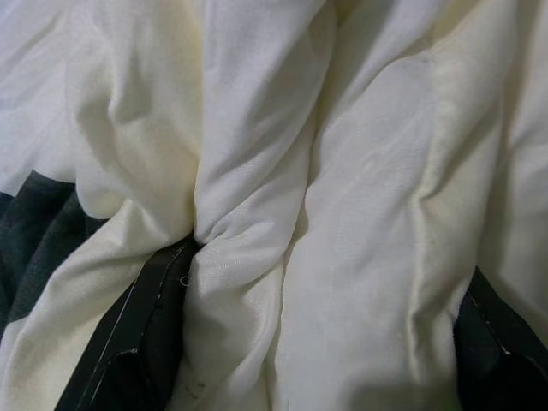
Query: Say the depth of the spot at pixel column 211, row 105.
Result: Roughly 0.075 m.
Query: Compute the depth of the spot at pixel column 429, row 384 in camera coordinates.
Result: Depth: 0.068 m.
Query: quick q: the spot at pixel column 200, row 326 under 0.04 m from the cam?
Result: no
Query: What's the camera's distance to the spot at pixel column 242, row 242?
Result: About 0.087 m.
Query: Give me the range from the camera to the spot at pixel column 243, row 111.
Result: Maybe 0.071 m.
